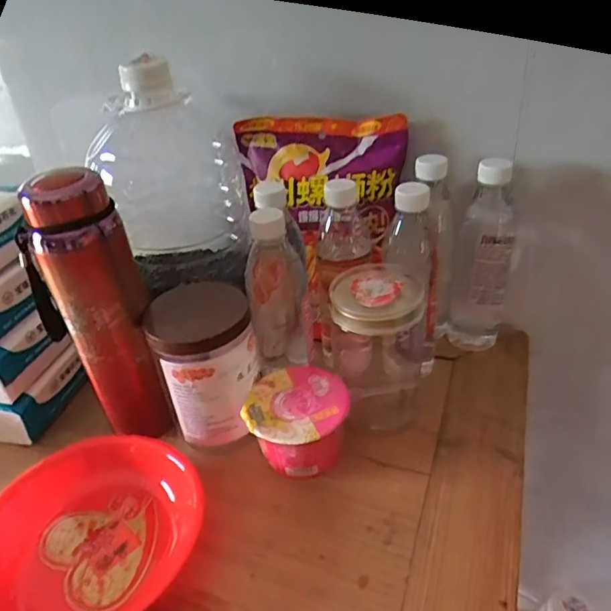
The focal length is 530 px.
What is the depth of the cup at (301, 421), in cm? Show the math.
Endpoints: (295, 365), (295, 477)
Actual span ~ 11.0 cm
Span in the image = 477 - 365 = 112 px
Distance = focal length * actual span / span in the image = 530 * 11.0 / 112 = 52.1 cm
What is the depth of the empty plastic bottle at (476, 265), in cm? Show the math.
Endpoints: (499, 157), (469, 350)
Actual span ~ 22.1 cm
Span in the image = sqrt((499 - 469)**2 + (350 - 157)**2) = 195 px
Distance = focal length * actual span / span in the image = 530 * 22.1 / 195 = 60.1 cm
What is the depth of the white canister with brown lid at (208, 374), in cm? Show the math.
Endpoints: (188, 283), (223, 445)
Actual span ~ 16.6 cm
Span in the image = sqrt((223 - 188)**2 + (445 - 283)**2) = 166 px
Distance = focal length * actual span / span in the image = 530 * 16.6 / 166 = 53.0 cm
